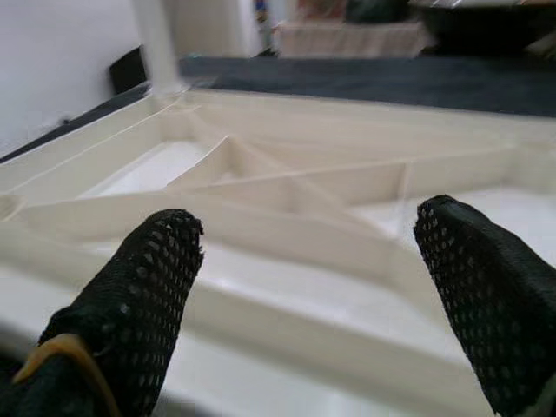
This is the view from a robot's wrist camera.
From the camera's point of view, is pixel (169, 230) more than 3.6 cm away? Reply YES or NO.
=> YES
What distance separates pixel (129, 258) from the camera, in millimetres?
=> It's about 71 mm away.
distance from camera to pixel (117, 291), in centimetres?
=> Around 6.3 cm.
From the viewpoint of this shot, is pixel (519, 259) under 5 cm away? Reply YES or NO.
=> NO
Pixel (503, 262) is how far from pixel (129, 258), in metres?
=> I get 0.072 m.
